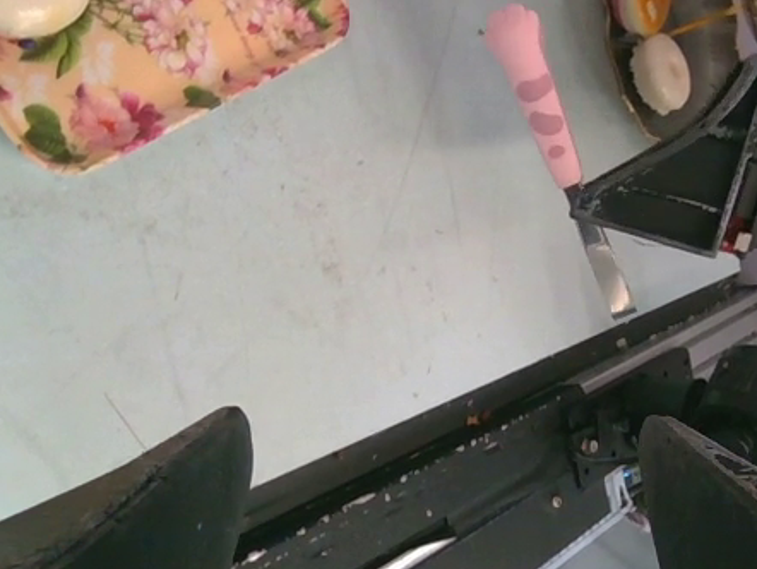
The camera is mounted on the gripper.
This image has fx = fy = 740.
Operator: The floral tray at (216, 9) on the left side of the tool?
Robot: yes
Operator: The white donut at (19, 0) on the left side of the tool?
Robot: yes
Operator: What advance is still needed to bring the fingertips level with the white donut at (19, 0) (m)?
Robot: 0.217 metres
